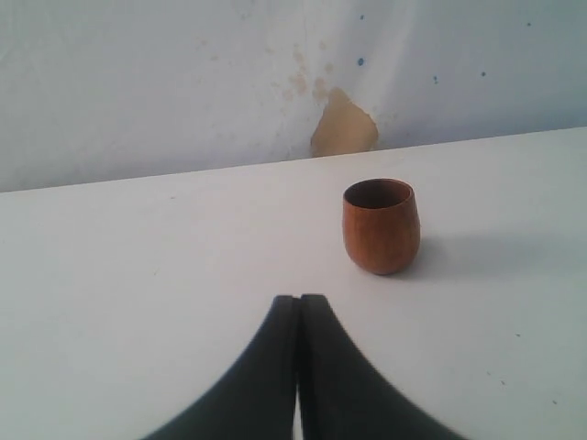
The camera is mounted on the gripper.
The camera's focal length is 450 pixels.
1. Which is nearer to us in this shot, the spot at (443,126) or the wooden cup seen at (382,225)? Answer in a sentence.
In the depth comparison of the spot at (443,126) and the wooden cup seen at (382,225), the closer one is the wooden cup seen at (382,225).
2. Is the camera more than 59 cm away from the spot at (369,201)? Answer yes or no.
No.
